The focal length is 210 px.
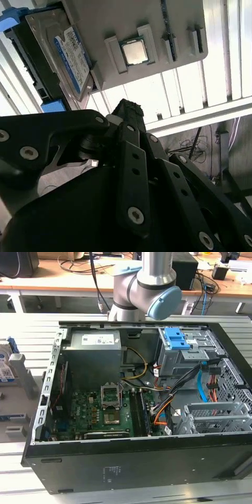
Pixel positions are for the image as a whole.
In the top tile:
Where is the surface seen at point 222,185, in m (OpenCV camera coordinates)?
(0.724, 0.450, 1.590)

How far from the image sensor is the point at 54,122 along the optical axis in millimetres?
92

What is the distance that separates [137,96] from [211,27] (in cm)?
14.7

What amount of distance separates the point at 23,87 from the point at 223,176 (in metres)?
1.57

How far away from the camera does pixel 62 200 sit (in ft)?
0.21

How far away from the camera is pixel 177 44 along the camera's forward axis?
29.8cm

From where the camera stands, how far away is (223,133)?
1349 millimetres

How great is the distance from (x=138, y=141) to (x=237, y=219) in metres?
0.06

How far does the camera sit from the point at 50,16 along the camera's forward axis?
192mm

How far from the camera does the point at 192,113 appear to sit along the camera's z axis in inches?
14.65

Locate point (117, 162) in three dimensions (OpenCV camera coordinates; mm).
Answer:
(-4, 16, 90)

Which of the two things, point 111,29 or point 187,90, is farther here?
point 187,90

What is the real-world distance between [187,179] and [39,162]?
7.6 centimetres

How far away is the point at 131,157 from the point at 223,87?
1.015 ft

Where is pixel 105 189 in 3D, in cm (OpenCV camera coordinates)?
(-0.8, 2.4, 7.8)

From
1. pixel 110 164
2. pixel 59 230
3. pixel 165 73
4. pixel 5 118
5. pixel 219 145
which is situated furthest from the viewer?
pixel 219 145

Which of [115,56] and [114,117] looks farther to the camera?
[115,56]

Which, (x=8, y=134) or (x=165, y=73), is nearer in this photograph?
(x=8, y=134)

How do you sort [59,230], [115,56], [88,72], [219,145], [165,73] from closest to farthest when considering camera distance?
[59,230] → [88,72] → [115,56] → [165,73] → [219,145]

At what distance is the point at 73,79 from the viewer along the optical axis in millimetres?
211

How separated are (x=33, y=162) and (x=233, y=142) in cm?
157.9

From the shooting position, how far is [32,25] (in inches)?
5.99

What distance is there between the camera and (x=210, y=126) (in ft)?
4.52
